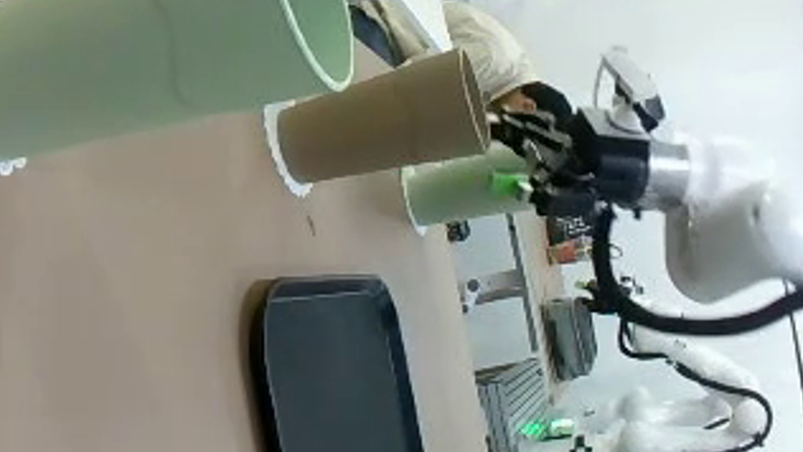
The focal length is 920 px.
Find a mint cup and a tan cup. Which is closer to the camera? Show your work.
Mint cup: pixel (217, 13), depth ≈ 30.6 cm
Tan cup: pixel (412, 115), depth ≈ 68.5 cm
Comparison: 30.6 < 68.5
Closer to the camera: mint cup
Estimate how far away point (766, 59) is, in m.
3.331
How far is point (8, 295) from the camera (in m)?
0.384
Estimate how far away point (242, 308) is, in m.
0.600
